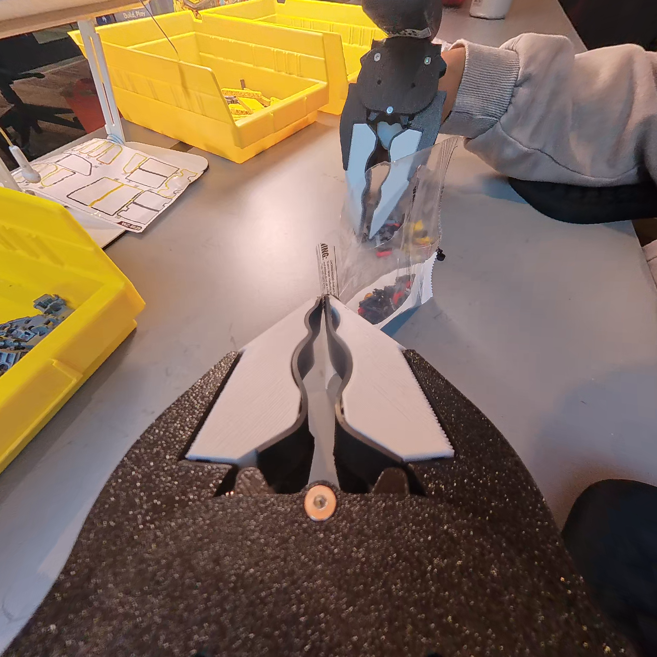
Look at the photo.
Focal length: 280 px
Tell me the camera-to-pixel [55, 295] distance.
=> 23.8 cm.
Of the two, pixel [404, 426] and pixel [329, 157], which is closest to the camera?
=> Pixel [404, 426].
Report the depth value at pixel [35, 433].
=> 17.7 cm.
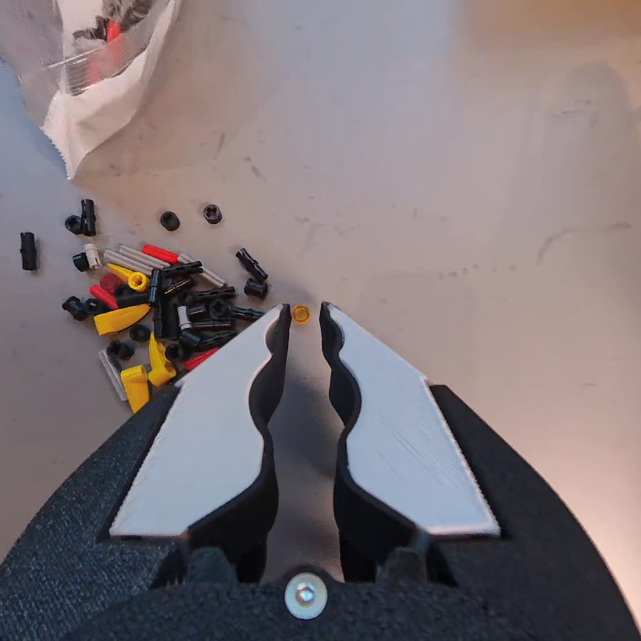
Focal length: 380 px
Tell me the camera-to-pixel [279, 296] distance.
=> 16.5 cm.
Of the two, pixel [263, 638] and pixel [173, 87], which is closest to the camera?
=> Pixel [263, 638].
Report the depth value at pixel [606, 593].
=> 5.4 cm.
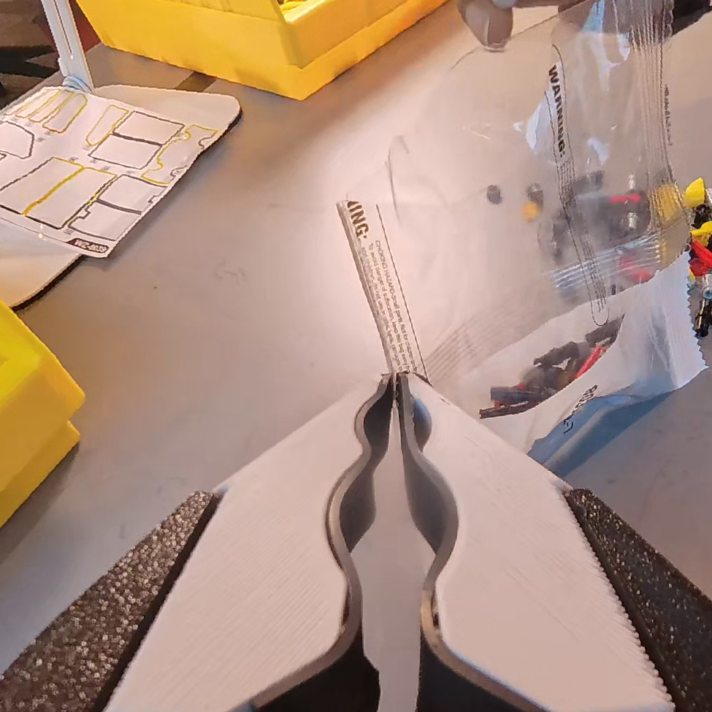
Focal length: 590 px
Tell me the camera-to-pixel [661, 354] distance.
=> 18.1 cm.
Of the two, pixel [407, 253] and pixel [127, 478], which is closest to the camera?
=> Pixel [407, 253].
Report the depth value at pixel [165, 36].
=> 49.6 cm.
